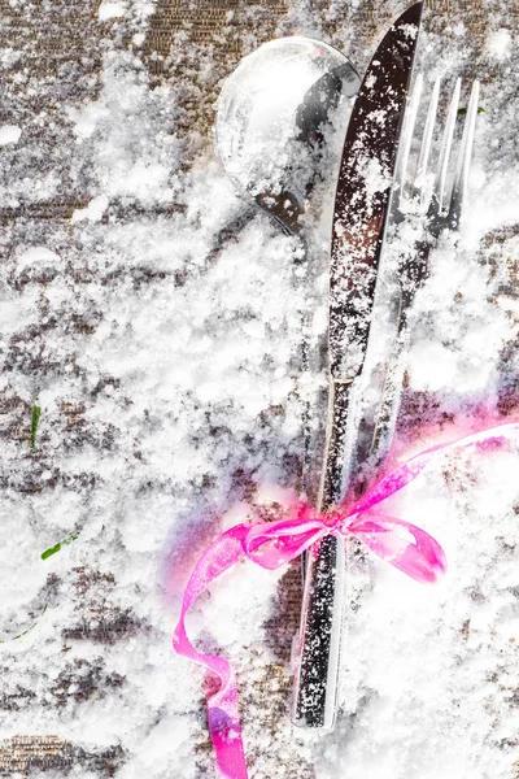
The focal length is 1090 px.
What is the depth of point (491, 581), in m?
0.353
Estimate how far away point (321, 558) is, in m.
0.334
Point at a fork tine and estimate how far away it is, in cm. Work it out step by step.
Position in the image: (465, 159)
Opposite edges: (453, 226), (478, 81)
Size in pixels = √((478 - 453)² + (226 - 81)²) = 147 px
Physical size ≈ 4.5 cm
Distance from the camera = focal length · physical size / size in pixels = 1090 · 4.5 / 147 = 33.4 cm
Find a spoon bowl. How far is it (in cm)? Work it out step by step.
Position in the image: (280, 122)
Opposite edges: (257, 205), (301, 37)
Size in pixels = √((301 - 257)² + (205 - 37)²) = 174 px
Physical size ≈ 5.4 cm
Distance from the camera = focal length · physical size / size in pixels = 1090 · 5.4 / 174 = 33.8 cm
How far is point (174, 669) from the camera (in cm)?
35.2
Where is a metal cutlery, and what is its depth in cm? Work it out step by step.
Position in the image: (432, 227)
Opposite edges: (374, 465), (459, 79)
Size in pixels = √((459 - 374)² + (465 - 79)²) = 395 px
Physical size ≈ 12.2 cm
Distance from the camera = focal length · physical size / size in pixels = 1090 · 12.2 / 395 = 33.7 cm
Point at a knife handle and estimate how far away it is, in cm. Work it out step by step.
Position in the image: (325, 584)
Opposite edges: (312, 727), (340, 382)
Size in pixels = √((340 - 312)² + (727 - 382)²) = 346 px
Physical size ≈ 10.6 cm
Distance from the camera = focal length · physical size / size in pixels = 1090 · 10.6 / 346 = 33.4 cm
